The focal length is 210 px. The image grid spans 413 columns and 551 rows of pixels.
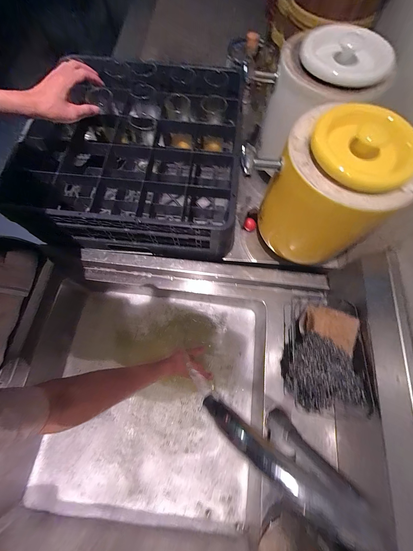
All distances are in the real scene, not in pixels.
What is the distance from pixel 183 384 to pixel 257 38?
1.044 metres

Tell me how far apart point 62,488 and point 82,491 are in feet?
0.164

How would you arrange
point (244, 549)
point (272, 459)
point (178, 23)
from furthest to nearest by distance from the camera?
1. point (178, 23)
2. point (244, 549)
3. point (272, 459)

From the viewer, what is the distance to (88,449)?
51.9 cm

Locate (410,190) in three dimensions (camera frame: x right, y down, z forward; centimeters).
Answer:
(29.8, -12.4, 29.9)

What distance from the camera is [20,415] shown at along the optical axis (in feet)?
0.809

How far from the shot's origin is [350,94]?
14.37 inches

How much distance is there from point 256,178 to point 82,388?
0.660 meters

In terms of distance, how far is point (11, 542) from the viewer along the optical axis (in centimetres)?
40.0

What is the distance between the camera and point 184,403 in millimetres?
550

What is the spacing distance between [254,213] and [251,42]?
22.40 inches

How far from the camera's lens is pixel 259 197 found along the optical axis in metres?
0.606

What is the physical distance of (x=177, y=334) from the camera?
1.976 ft

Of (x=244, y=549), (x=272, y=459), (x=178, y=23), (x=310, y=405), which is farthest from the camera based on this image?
(x=178, y=23)

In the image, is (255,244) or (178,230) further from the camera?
(255,244)

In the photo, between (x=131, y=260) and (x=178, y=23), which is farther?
(x=178, y=23)

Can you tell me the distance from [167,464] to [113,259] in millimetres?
516

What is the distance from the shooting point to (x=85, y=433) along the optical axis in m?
0.529

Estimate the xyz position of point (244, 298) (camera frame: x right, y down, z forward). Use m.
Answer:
(0.094, 0.056, 0.507)

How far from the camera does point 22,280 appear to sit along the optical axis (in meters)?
0.443

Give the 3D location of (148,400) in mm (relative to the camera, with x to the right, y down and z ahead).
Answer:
(-150, 332, 553)

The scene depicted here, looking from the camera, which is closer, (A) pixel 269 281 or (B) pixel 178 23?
(A) pixel 269 281

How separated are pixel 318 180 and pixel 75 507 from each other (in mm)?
832
